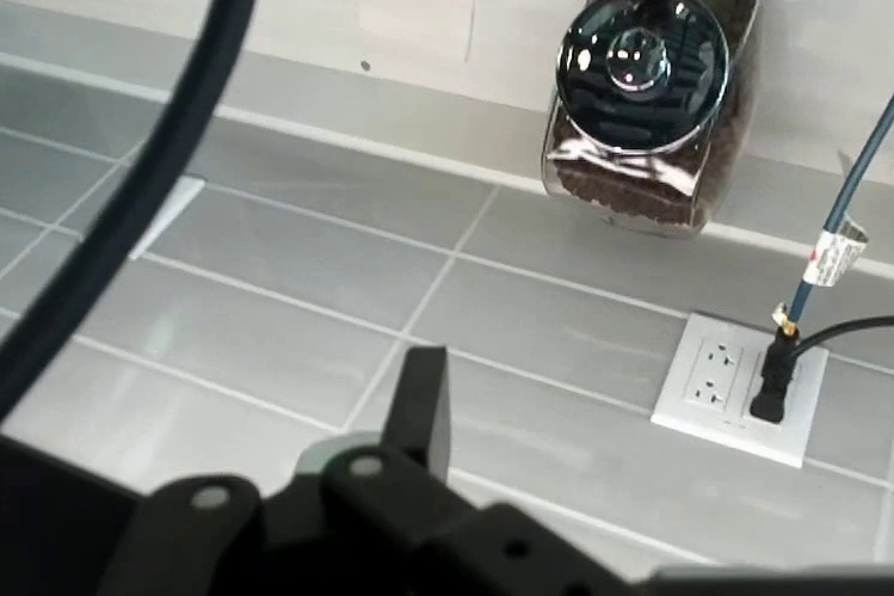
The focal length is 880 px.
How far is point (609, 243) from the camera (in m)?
0.815
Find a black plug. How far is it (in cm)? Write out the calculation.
Pixel: (769, 407)
Edges: (765, 420), (784, 330)
Apparent span = sqrt((784 - 765)^2 + (420 - 330)^2) = 92 px
True span: about 7.1 cm
Distance from the camera = focal length * true span / apparent span = 880 * 7.1 / 92 = 67.9 cm
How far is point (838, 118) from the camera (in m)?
0.796
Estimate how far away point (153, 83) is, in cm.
104.4
